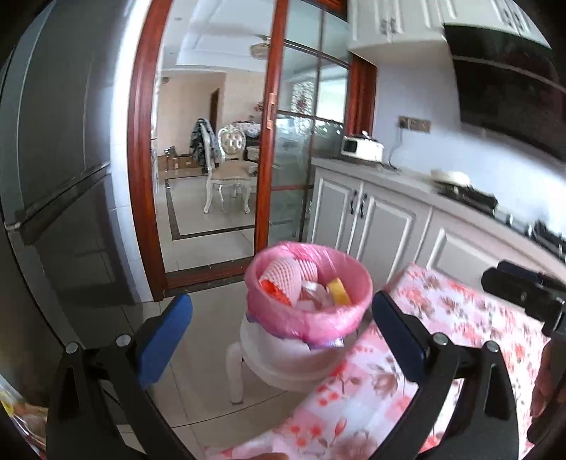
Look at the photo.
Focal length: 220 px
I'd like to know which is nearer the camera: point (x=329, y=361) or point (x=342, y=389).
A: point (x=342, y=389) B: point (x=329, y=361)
A
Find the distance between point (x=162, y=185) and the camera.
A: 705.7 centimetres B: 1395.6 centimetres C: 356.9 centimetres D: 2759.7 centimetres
C
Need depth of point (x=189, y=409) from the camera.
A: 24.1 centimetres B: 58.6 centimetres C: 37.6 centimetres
B
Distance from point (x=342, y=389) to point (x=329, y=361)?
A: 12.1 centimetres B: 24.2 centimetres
A
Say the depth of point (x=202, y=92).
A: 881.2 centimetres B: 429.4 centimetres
B
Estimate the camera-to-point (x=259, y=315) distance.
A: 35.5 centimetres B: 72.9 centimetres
A
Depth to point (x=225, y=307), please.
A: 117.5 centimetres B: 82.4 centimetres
A
